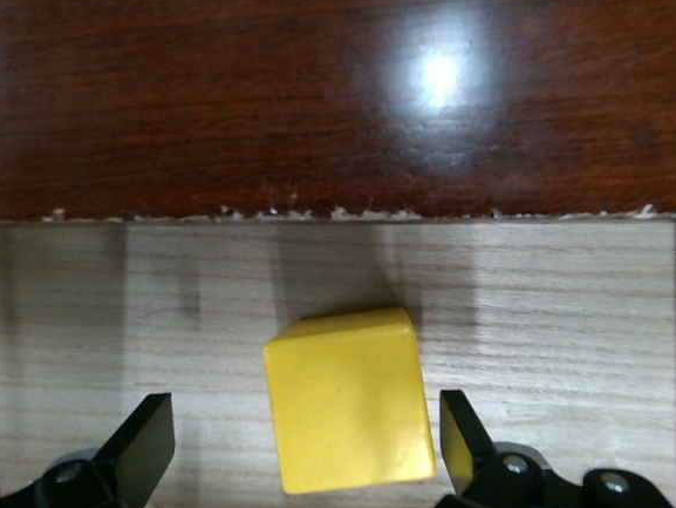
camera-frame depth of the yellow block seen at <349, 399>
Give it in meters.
0.144m
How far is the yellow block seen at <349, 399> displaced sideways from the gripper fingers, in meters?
right by 0.015m
